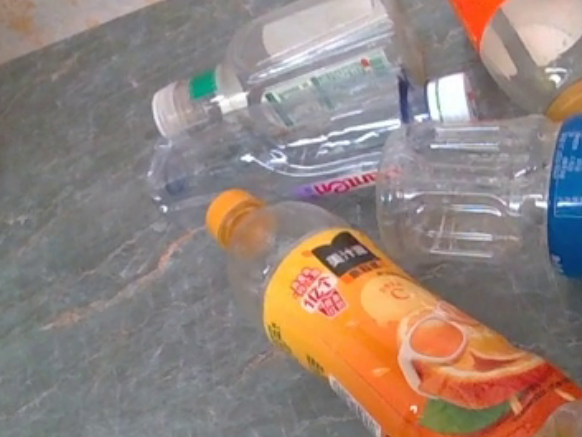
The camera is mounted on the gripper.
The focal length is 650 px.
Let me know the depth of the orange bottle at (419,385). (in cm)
around 21.2 centimeters
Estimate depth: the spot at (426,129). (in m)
around 0.275 meters
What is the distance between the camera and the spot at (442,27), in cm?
around 39.7 centimeters
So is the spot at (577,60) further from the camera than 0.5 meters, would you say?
no
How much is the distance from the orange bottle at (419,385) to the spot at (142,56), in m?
around 0.417 meters
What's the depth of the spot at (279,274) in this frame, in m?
around 0.267 meters
